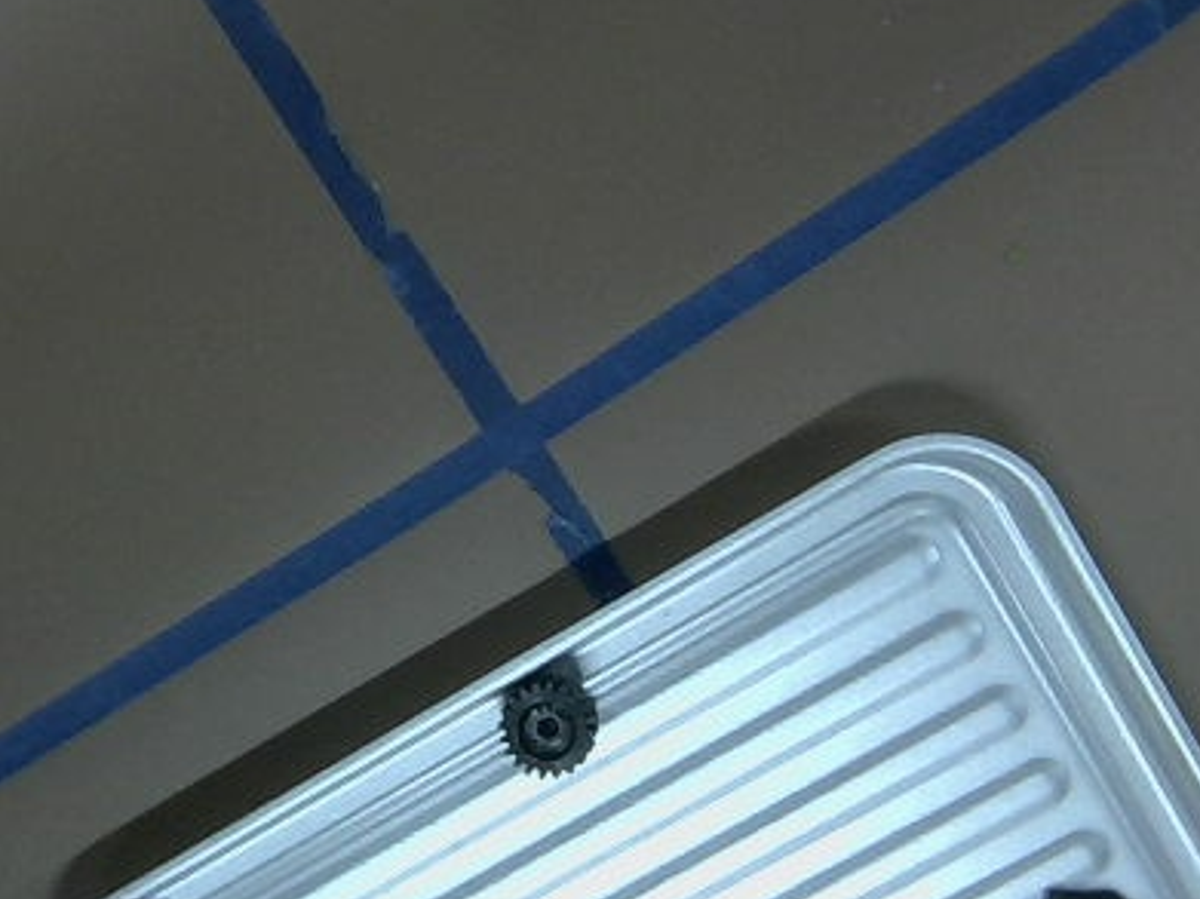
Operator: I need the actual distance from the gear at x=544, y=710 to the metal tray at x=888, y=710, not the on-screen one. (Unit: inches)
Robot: About 3.1 in apart.
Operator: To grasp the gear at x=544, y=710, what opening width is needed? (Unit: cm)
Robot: 2.0 cm wide.
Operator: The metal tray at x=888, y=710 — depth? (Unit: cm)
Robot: Its depth is about 32.3 cm.
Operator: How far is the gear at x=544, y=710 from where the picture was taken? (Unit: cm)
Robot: That's 31.8 cm.
